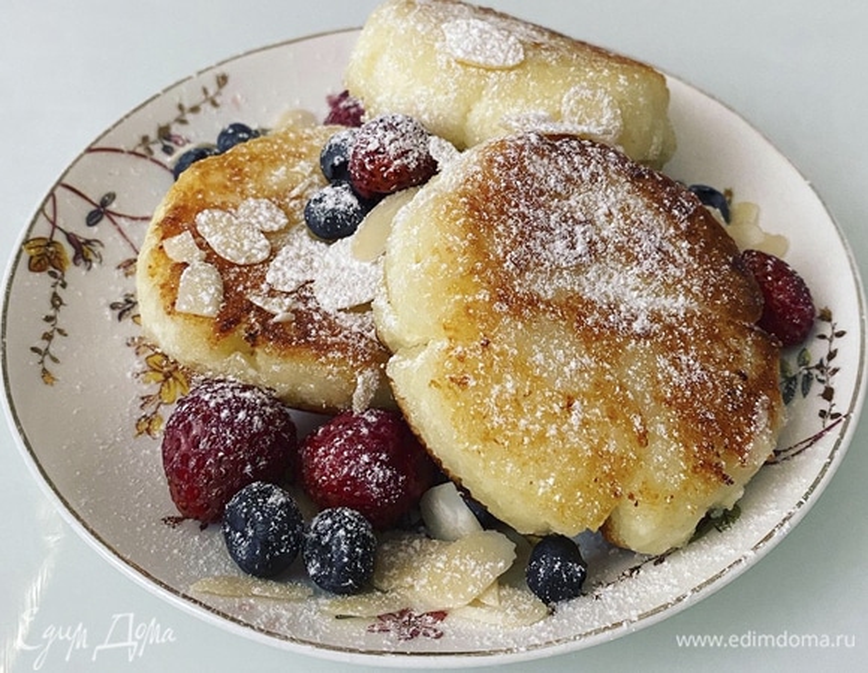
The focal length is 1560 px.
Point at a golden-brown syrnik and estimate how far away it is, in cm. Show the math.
Pixel: (578, 343)
Endpoints: (437, 178), (719, 504)
Apparent size = √((719 − 437)² + (504 − 178)²) = 431 px
Actual size ≈ 7.2 cm
Distance = focal length × actual size ÷ apparent size = 1560 × 7.2 ÷ 431 = 26.1 cm
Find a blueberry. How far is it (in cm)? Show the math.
Pixel: (262, 530)
Endpoints: (258, 482), (268, 576)
Apparent size = √((268 − 258)² + (576 − 482)²) = 95 px
Actual size ≈ 1.5 cm
Distance = focal length × actual size ÷ apparent size = 1560 × 1.5 ÷ 95 = 24.6 cm
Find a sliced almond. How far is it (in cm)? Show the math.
Pixel: (252, 588)
Endpoints: (190, 587), (312, 592)
Apparent size = √((312 − 190)² + (592 − 587)²) = 122 px
Actual size ≈ 1.9 cm
Distance = focal length × actual size ÷ apparent size = 1560 × 1.9 ÷ 122 = 24.3 cm
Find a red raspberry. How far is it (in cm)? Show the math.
Pixel: (225, 446)
Endpoints: (171, 492), (277, 401)
Apparent size = √((277 − 171)² + (492 − 401)²) = 140 px
Actual size ≈ 2.3 cm
Distance = focal length × actual size ÷ apparent size = 1560 × 2.3 ÷ 140 = 25.6 cm
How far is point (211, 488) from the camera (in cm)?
25.8
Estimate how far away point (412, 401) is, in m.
0.26
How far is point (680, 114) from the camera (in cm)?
32.5
